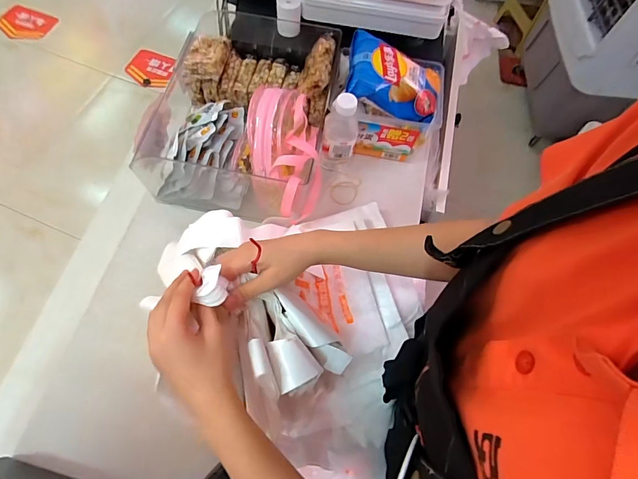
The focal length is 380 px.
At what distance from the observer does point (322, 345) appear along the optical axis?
1.413ft

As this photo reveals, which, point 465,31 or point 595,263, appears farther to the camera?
point 465,31

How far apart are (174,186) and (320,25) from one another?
0.39 m

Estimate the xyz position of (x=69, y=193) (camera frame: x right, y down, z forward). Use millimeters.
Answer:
(-951, -175, 1396)

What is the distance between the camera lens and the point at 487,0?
74.21 inches

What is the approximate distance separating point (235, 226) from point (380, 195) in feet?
0.98

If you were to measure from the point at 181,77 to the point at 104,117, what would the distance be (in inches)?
48.45

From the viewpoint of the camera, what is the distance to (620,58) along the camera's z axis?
123.4 centimetres

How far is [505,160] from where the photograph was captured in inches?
63.57

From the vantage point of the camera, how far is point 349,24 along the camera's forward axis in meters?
0.68

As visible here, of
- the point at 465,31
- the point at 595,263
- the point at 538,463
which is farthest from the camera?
the point at 465,31

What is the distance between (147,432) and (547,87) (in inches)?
68.82

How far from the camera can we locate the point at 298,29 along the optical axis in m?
0.68

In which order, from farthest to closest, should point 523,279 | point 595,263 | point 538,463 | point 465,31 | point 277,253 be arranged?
point 465,31, point 277,253, point 523,279, point 595,263, point 538,463

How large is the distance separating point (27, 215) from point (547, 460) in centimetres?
171.9

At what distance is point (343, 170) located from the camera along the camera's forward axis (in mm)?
705

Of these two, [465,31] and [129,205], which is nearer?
[129,205]

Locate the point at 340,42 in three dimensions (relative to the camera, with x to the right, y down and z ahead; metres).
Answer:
(0.036, -0.337, 0.652)

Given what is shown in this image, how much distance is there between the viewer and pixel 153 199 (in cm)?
64.1

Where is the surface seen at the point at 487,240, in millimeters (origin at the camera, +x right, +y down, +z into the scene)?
(125, 1, 291)

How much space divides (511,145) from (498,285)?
1605mm

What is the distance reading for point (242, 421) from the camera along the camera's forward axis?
0.33m

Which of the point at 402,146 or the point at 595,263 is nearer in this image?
the point at 595,263
